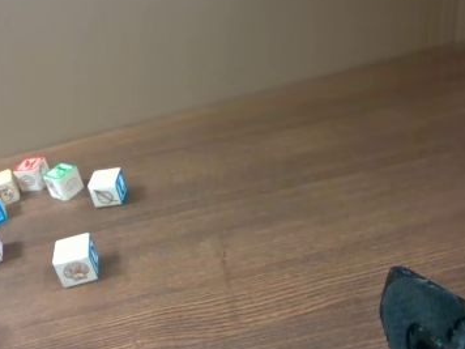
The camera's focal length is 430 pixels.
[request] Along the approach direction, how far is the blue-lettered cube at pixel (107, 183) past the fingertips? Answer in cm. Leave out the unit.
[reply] 30.9
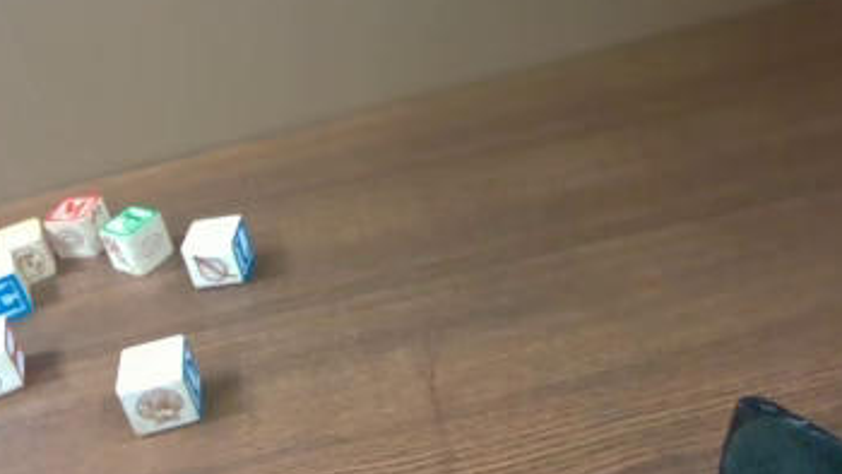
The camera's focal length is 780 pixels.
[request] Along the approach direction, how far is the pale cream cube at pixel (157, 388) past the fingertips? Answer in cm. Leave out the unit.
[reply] 19.9
